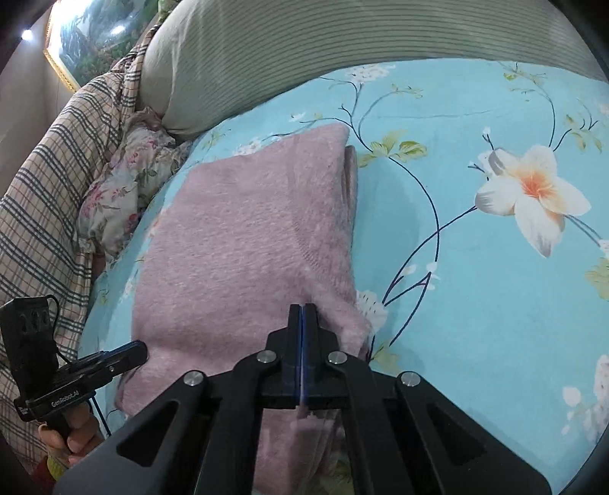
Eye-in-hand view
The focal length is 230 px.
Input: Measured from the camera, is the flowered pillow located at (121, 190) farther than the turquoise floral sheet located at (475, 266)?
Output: Yes
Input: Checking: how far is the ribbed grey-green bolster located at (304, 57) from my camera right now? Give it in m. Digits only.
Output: 0.301
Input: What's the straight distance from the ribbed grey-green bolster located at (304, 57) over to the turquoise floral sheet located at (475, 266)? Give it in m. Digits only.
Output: 0.402
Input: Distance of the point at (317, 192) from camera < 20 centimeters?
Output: Yes
